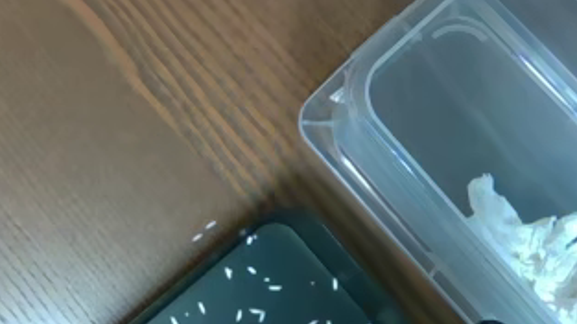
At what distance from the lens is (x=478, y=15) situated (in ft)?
1.227

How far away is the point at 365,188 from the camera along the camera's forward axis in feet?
1.166

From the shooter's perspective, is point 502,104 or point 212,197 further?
point 502,104

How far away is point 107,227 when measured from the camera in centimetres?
33.3

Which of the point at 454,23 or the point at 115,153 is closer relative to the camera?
the point at 115,153

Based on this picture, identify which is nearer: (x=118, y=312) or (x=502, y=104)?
(x=118, y=312)

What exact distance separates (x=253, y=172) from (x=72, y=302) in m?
0.127

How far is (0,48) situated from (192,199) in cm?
14.5

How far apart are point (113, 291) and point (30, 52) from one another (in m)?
0.149

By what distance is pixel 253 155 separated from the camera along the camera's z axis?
1.142 ft

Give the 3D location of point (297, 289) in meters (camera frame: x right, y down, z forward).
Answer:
(0.004, 0.071, 0.342)

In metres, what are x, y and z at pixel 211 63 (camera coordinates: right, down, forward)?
(-0.046, -0.058, 0.349)

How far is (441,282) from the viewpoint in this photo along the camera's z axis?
0.354m

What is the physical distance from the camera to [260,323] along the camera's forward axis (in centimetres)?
33.7

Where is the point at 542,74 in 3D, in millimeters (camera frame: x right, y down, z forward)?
(146, -52, 377)

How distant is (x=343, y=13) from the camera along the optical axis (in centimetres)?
36.3

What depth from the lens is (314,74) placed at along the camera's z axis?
35.7 cm

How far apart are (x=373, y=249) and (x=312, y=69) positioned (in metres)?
0.109

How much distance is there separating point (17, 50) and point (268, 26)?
0.491 feet

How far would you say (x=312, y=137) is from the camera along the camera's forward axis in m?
0.353

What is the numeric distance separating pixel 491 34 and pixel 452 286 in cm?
14.9
